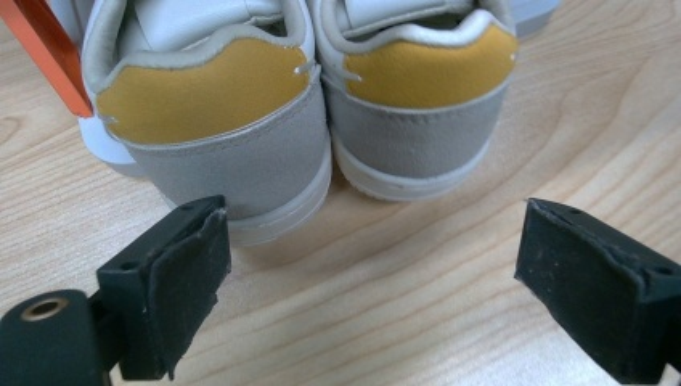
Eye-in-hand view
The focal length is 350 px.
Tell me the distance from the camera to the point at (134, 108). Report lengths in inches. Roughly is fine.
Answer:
3
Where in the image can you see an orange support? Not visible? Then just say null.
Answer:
(48, 55)
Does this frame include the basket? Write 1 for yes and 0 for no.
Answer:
0
